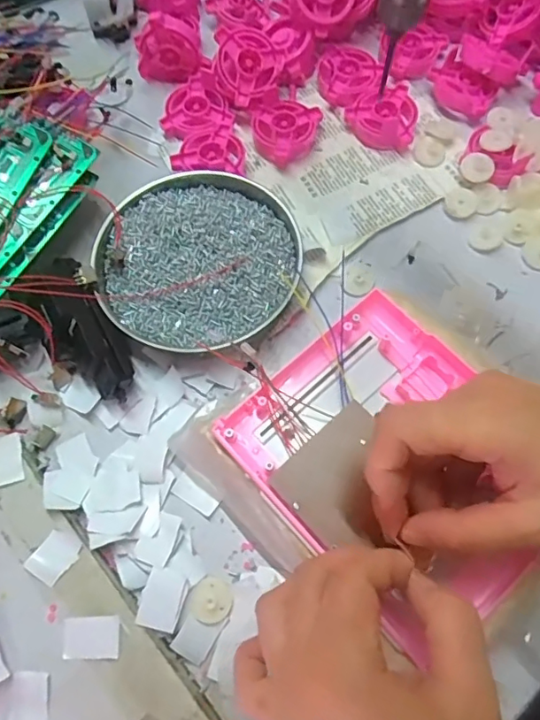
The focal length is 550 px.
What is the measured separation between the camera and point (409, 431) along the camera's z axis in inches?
8.77

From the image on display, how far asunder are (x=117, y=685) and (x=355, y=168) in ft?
1.206

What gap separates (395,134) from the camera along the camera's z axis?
16.14 inches

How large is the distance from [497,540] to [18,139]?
0.356 meters

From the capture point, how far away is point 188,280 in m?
0.369

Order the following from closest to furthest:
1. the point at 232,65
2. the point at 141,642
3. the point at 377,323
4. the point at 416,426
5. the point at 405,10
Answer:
the point at 416,426
the point at 405,10
the point at 141,642
the point at 377,323
the point at 232,65

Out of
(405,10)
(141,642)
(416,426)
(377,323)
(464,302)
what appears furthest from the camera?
(464,302)

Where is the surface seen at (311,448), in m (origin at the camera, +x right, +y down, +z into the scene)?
(0.023, 0.049, 0.305)

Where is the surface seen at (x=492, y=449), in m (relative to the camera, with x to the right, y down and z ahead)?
(0.088, 0.035, 0.216)

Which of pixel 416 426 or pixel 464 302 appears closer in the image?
pixel 416 426

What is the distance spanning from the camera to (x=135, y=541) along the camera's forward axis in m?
0.316

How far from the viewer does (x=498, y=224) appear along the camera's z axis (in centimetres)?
39.1

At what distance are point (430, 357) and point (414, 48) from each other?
0.280 metres

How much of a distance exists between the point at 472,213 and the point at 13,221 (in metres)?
0.311

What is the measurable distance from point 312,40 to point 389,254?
0.189m

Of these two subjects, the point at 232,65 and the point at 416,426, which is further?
the point at 232,65

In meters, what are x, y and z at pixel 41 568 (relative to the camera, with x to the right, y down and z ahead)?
(-0.126, 0.115, 0.303)

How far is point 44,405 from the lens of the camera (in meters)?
0.347

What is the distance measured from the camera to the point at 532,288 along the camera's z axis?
0.379m

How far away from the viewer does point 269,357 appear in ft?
1.206

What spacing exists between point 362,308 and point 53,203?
208 mm

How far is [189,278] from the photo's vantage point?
36.9cm

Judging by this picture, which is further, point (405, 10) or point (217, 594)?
point (217, 594)
